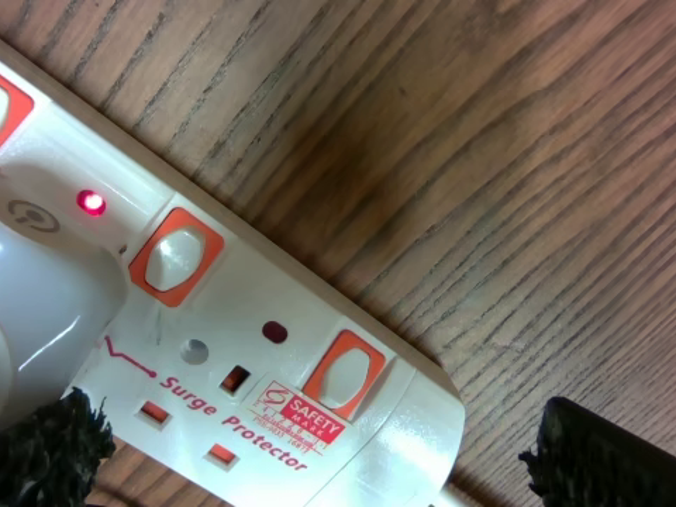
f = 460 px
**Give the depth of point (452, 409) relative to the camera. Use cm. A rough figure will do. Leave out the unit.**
13

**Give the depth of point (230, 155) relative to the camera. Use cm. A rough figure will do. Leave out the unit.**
13

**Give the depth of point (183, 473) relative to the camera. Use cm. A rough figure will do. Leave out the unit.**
13

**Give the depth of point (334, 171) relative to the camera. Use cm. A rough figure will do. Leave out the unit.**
13

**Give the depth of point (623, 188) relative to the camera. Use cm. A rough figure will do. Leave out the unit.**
14

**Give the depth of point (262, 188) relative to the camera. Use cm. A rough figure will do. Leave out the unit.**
13

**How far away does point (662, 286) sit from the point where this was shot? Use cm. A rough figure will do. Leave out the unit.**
15

